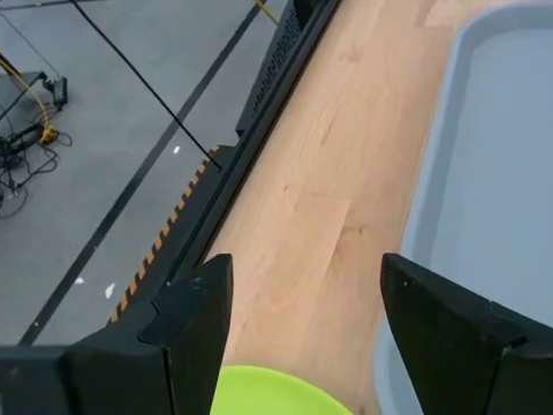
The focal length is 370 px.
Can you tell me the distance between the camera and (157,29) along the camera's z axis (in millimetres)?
2641

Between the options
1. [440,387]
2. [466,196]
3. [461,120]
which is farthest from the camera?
[461,120]

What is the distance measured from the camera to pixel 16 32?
330.0 cm

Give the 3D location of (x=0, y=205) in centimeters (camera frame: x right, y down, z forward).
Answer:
(-151.1, -0.9, 201.4)

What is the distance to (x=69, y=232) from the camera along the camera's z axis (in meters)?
1.731

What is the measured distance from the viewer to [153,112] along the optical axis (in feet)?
6.825

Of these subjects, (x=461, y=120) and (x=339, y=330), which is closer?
(x=339, y=330)

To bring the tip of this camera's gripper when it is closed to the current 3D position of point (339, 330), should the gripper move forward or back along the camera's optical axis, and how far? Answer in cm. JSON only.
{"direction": "forward", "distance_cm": 17.0}

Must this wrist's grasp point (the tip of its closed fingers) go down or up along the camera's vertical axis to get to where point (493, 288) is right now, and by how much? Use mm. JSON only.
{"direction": "down", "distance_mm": 38}

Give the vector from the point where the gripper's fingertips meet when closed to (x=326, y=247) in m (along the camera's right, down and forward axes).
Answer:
(0.033, 0.014, 0.212)

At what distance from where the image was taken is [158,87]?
2.217 meters

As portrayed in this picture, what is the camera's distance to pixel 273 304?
12.03 inches

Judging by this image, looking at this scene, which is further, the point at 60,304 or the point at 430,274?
the point at 60,304

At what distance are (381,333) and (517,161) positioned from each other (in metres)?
0.195

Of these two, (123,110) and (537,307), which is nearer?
(537,307)

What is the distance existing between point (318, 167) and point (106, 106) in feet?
7.363

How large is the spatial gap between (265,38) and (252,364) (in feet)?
7.192

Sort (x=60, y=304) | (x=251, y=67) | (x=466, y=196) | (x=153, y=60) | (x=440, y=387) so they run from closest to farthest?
(x=440, y=387) < (x=466, y=196) < (x=60, y=304) < (x=251, y=67) < (x=153, y=60)

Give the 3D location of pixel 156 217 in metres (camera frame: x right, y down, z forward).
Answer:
(-0.523, 0.043, 1.616)

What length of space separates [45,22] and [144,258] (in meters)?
3.009

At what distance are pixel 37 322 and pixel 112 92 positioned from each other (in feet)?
4.790

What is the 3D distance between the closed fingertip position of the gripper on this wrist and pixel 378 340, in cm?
16.4

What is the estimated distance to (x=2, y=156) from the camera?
220.2 centimetres

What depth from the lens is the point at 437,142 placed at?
1.065ft

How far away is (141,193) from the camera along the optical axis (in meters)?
1.734

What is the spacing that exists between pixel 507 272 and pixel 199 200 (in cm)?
136.0

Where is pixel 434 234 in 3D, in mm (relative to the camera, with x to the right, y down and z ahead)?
(127, 22, 299)
